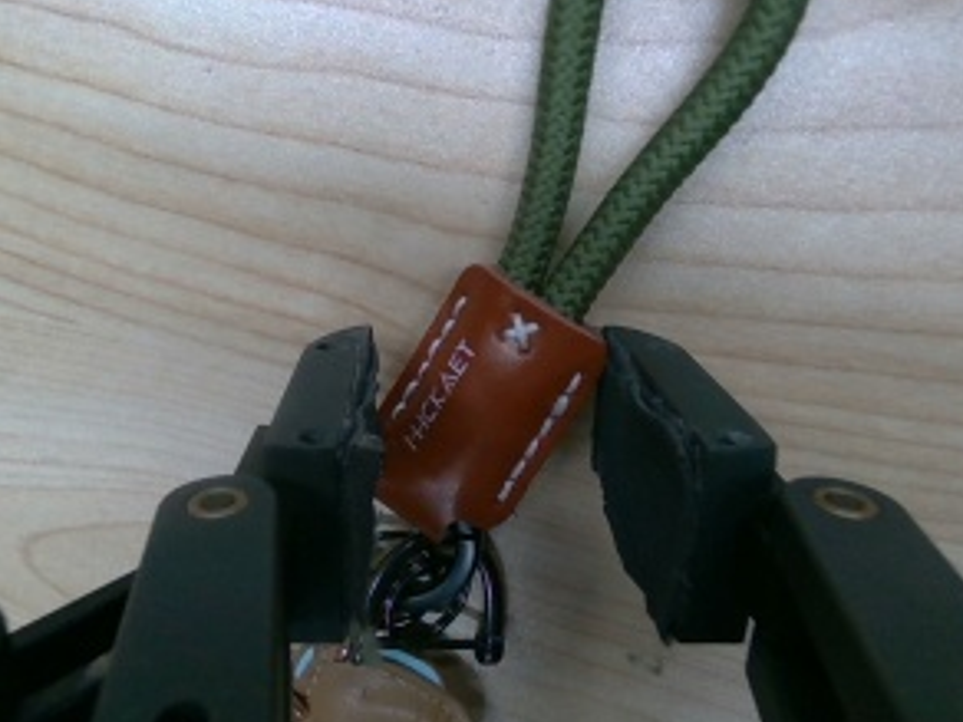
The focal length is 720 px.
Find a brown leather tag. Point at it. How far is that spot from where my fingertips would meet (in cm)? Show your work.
Where the fingertips would meet: pixel (487, 387), depth ≈ 11.2 cm
Brown leather tag: pixel (486, 397), depth ≈ 8.6 cm
Forward = object depth - fingertip depth = 8.6 - 11.2 = -2.6 cm
Right of the fingertips ≈ -0.2 cm
Down from the fingertips ≈ 0.0 cm
Straight-line distance = √(forward² + right² + down²) = √((-2.6)² + (-0.2)² + 0.0²) = 2.6 cm
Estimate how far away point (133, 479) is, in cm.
12.3
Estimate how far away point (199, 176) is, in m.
0.11
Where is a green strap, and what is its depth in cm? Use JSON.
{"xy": [720, 97], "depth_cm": 9.4}
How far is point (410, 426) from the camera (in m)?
0.09
